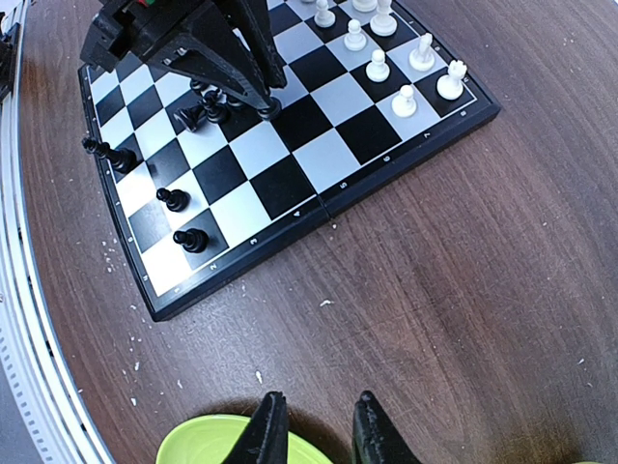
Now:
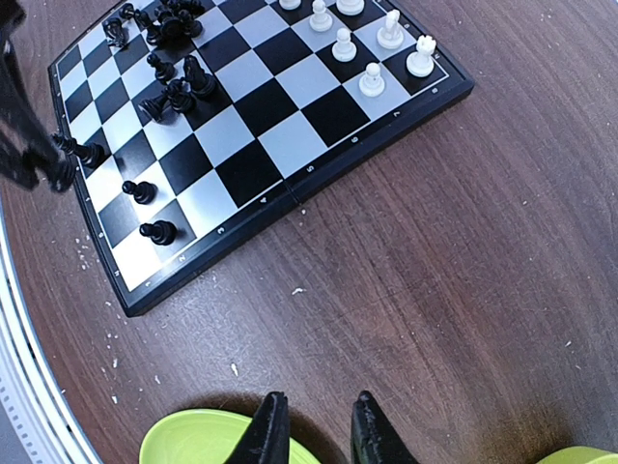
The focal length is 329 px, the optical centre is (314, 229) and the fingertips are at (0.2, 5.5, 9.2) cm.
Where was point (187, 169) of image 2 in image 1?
[221, 180]
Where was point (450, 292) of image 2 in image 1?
[471, 308]
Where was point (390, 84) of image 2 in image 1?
[421, 106]
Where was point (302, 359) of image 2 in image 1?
[327, 368]
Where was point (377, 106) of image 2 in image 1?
[408, 127]
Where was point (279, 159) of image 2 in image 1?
[312, 174]
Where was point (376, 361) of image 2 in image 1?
[398, 372]
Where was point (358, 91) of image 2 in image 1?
[391, 111]
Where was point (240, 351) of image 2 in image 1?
[266, 359]
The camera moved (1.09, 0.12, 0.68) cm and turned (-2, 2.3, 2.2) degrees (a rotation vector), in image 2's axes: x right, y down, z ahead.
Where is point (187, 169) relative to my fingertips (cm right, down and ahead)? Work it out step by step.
Match in image 1: (221, 180)
Lens distortion: too large to triangulate
Depth by eye ≈ 19.9 cm
Right of the camera ≈ -8.1 cm
Down from the camera ≈ -3.9 cm
From the fingertips = (right, down, depth) - fingertips = (-8.1, -3.9, 19.9) - (0.2, 5.5, 9.2) = (-8.3, -9.4, 10.7) cm
Between the fingers? no
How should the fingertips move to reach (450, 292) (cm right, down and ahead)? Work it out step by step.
Match in image 1: (471, 308)
Lens distortion: too large to triangulate
Depth by eye ≈ 18.9 cm
Right of the camera ≈ 8.4 cm
Down from the camera ≈ 3.9 cm
From the fingertips = (right, down, depth) - fingertips = (8.4, 3.9, 18.9) - (0.2, 5.5, 9.2) = (8.2, -1.6, 9.7) cm
Between the fingers? no
